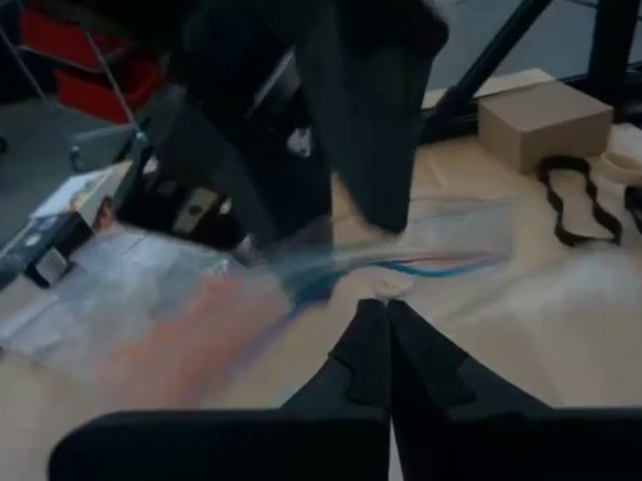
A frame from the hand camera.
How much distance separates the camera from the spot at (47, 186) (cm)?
274.1 centimetres

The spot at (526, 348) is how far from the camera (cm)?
29.2 centimetres

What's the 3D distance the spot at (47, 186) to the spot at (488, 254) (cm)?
299.5 centimetres

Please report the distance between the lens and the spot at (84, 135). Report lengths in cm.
286.1 centimetres

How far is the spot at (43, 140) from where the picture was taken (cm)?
349.2 centimetres

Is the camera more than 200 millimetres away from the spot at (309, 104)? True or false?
false

